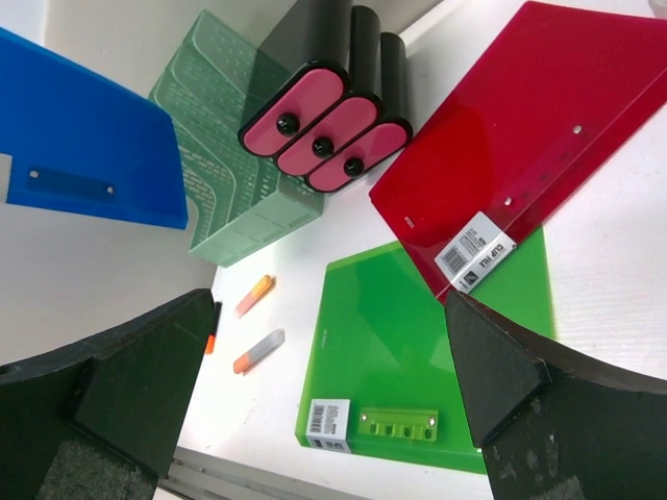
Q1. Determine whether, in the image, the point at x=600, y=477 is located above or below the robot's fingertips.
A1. below

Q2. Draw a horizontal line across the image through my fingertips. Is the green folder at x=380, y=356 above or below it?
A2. below

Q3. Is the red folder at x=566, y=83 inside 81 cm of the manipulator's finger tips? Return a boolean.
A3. true

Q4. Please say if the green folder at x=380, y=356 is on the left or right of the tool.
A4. right

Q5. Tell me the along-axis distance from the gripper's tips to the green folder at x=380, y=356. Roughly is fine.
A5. 12 cm

